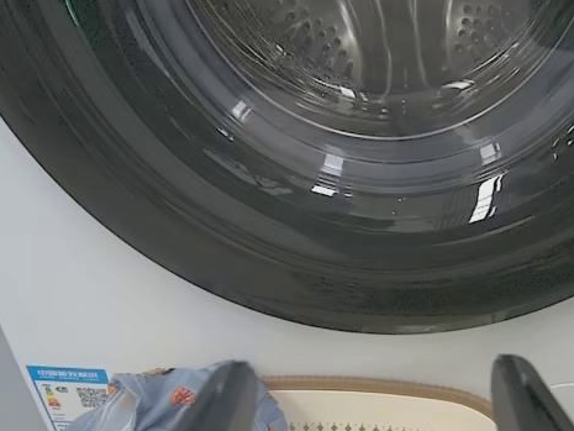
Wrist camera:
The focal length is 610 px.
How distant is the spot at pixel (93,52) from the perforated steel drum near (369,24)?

Roughly 16.9 cm.

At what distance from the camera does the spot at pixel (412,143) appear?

Roughly 42.6 cm.

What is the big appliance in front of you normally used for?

It is used for washing clothes and other laundry.

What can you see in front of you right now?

A close view of the front of a white washing machine with a dark round door, with a basket and some blue patterned cloth below it.

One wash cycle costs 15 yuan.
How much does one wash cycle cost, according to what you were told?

15 yuan

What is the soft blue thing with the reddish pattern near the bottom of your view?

A piece of patterned cloth

